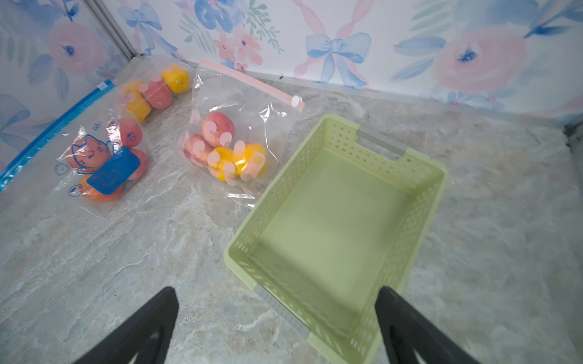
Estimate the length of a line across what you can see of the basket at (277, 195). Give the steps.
Physical span ≈ 30.2 cm
Edge pixels: (290, 322), (380, 134)
Span in the image = √((380 − 290)² + (322 − 134)²) = 208 px
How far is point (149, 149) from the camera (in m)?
0.470
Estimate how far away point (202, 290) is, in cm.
34.8
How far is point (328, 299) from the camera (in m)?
0.324
